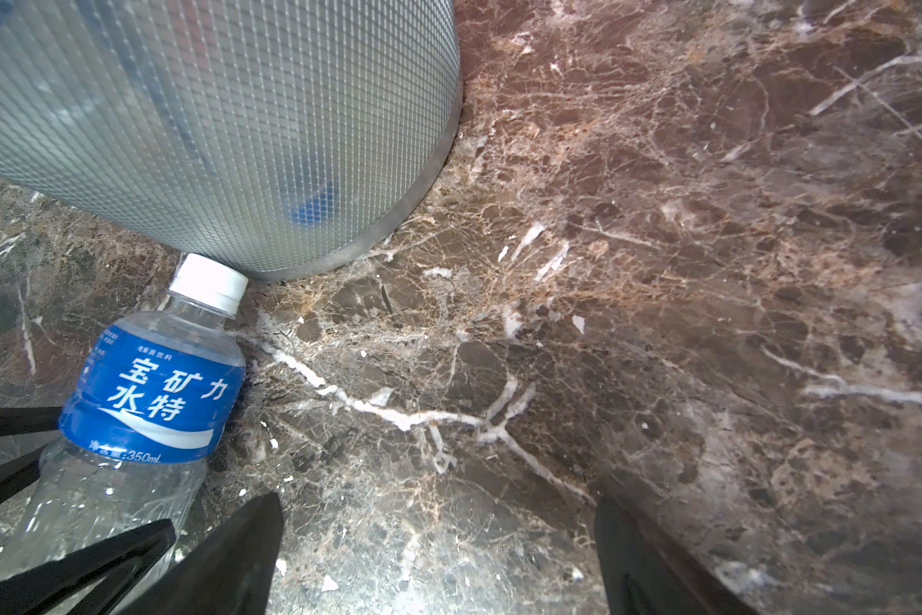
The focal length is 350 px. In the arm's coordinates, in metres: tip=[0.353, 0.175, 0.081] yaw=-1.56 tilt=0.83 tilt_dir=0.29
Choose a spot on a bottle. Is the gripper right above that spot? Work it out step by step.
Bottle: pixel (147, 409)
Spot straight below the gripper: (474, 485)
Error right in the picture ~ -0.129 m
Error up in the picture ~ 0.031 m
Picture right, in the arm's axes = (cos(yaw), sin(yaw)) = (cos(-1.56), sin(-1.56)) = (0.011, -1.000)
Picture up, in the arm's axes = (-sin(yaw), cos(yaw)) = (1.000, 0.011)
Move = error right * picture right + error up * picture up = -0.129 * (0.011, -1.000) + 0.031 * (1.000, 0.011) = (0.030, 0.129) m
Goal = tip + move = (0.353, 0.175) + (0.030, 0.129) = (0.383, 0.304) m
Length of the move = sqrt(0.030**2 + 0.129**2) = 0.132 m
Lined up (within 0.02 m)? 0.132 >= 0.02, so no
